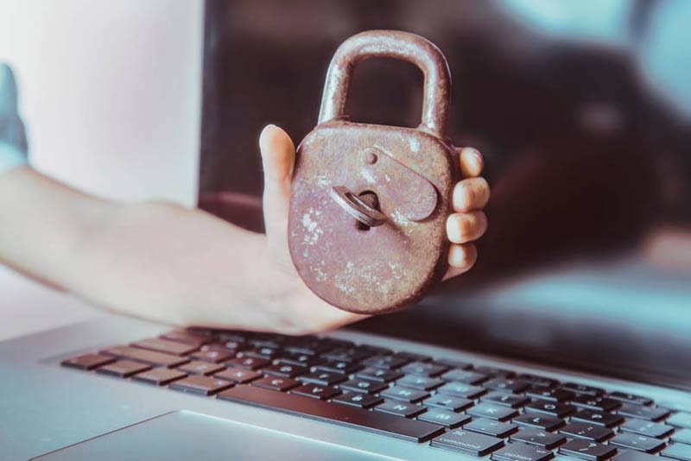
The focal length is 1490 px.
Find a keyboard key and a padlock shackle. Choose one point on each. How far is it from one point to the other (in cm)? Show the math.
Keyboard key: at (334, 413), depth ≈ 65.0 cm
Padlock shackle: at (395, 51), depth ≈ 59.7 cm
Difference across the image ≈ 15.4 cm
Depth difference = 65.0 - 59.7 = 5.3 cm
Total distance = √(difference across the image² + depth difference²) = √(15.4² + 5.3²) = 16.3 cm
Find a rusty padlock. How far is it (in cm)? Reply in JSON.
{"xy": [374, 188], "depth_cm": 59.5}
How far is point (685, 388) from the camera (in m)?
0.74
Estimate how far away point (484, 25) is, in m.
0.79
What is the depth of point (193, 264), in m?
0.83
